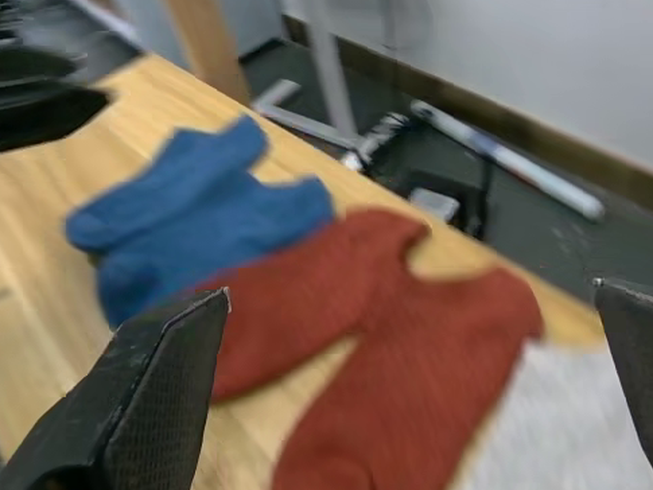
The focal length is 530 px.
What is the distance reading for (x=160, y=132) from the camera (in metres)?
0.508

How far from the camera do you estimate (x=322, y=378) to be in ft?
0.992

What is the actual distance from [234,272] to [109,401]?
28.9cm

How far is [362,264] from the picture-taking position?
342 millimetres

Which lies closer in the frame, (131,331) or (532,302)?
(131,331)

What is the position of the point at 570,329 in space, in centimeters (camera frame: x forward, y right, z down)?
(28.1, 13.6, 4.7)

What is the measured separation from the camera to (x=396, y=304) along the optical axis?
1.010 ft

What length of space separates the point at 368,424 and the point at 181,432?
0.204m

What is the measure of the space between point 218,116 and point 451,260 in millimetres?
282

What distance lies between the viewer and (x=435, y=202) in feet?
4.012

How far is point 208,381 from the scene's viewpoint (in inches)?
3.74

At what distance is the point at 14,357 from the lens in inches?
14.16

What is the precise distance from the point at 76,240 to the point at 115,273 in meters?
0.062

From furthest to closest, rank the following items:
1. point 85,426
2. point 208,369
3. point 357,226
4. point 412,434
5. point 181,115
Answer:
point 181,115 → point 357,226 → point 412,434 → point 208,369 → point 85,426

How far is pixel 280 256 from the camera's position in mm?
358

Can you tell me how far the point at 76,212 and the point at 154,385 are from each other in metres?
0.387

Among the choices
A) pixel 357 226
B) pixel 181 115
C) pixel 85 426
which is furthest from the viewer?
pixel 181 115

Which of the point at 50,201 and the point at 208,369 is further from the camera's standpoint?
the point at 50,201

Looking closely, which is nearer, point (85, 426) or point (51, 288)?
point (85, 426)

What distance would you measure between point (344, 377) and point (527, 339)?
101 millimetres

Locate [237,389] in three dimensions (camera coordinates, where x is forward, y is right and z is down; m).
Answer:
(0.302, -0.049, 0.082)

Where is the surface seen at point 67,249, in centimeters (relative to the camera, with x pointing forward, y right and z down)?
(42.3, -20.0, 0.4)

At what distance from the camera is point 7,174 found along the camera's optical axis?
1.700 feet
